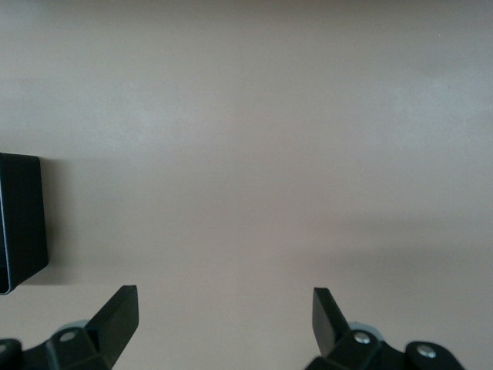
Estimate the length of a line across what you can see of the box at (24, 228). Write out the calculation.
Real size ≈ 22.0 cm
Opposite edges: (24, 155), (24, 280)
Apparent size = 280 − 155 = 125 px
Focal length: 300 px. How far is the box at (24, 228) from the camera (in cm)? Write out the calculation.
Distance from the camera = focal length × real size ÷ apparent size = 300 × 22.0 ÷ 125 = 52.8 cm
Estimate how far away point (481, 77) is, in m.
0.523
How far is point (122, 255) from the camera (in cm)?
58.0
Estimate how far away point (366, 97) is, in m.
0.534
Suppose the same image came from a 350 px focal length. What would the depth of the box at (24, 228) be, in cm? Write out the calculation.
Distance from the camera = focal length × real size ÷ apparent size = 350 × 22.0 ÷ 125 = 61.6 cm
